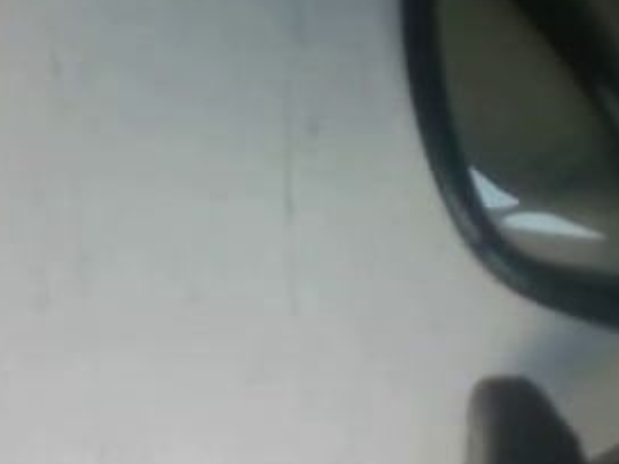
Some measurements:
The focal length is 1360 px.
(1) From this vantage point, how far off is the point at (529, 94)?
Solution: 15.9 cm
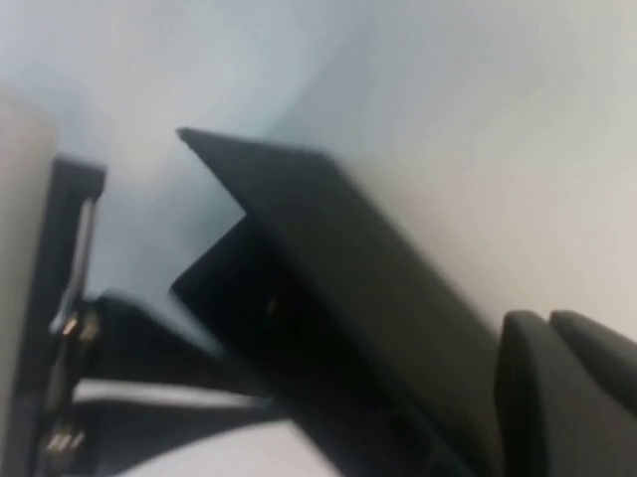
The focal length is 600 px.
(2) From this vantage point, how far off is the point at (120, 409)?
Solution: 16.9 cm
